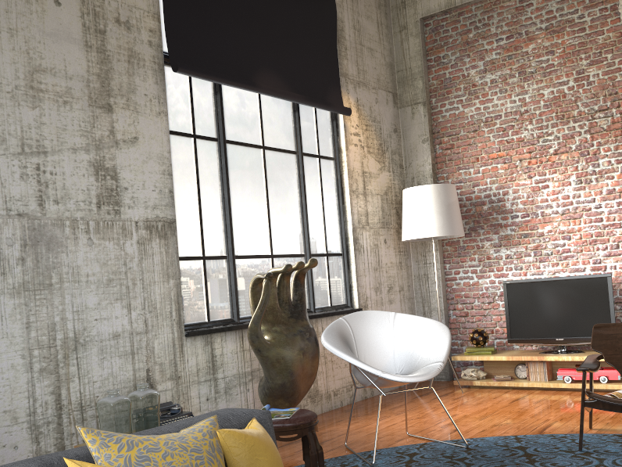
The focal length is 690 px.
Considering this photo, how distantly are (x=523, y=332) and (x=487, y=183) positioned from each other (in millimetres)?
1768

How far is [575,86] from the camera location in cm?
746

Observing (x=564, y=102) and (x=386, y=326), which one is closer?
(x=386, y=326)

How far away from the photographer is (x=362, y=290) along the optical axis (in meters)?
7.55

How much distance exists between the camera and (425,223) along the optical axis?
7.43 metres

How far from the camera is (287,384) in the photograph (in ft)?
17.8

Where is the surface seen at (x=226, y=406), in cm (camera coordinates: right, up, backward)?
(-70, -145, -573)

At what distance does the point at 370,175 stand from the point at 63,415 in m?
4.52

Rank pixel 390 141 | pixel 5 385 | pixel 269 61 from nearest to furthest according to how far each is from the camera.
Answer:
pixel 5 385
pixel 269 61
pixel 390 141

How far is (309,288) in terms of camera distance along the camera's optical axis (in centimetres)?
695

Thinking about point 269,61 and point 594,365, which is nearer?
point 594,365

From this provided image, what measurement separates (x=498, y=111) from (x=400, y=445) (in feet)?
14.2

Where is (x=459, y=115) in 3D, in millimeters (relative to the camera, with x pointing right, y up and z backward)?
(1740, 1382, -8245)

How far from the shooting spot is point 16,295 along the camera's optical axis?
14.3 feet

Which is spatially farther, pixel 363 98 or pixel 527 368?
pixel 363 98

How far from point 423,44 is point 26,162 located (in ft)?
17.7

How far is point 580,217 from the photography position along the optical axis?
739 cm

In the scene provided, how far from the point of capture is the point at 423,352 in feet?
17.1

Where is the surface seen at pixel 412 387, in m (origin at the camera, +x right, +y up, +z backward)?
(1.16, -1.77, -7.89)

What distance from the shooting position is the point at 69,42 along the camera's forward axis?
4924 mm

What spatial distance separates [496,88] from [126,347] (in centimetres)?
519

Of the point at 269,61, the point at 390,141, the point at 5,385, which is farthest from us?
the point at 390,141

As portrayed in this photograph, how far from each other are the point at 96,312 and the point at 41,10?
2.09 m
